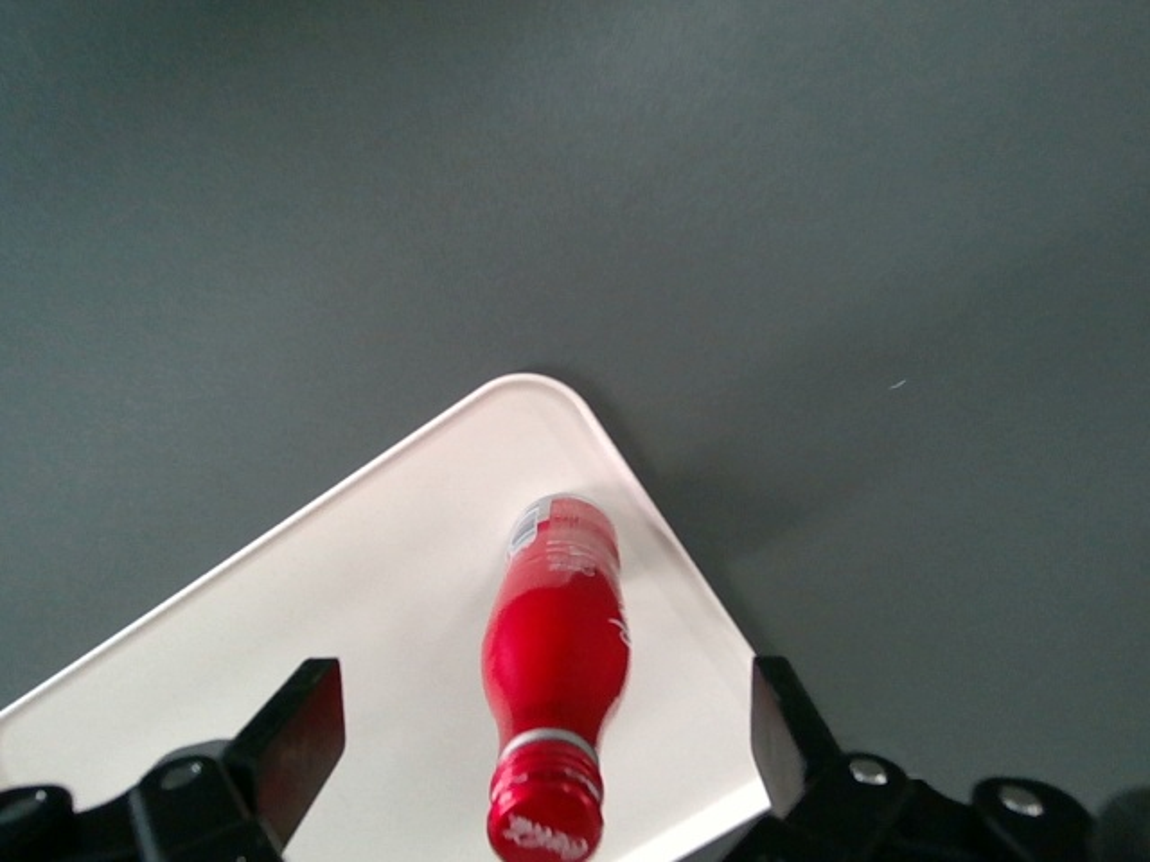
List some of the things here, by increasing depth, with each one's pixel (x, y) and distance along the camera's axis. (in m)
1. red bottle: [556, 643], 0.213 m
2. white tray: [392, 573], 0.342 m

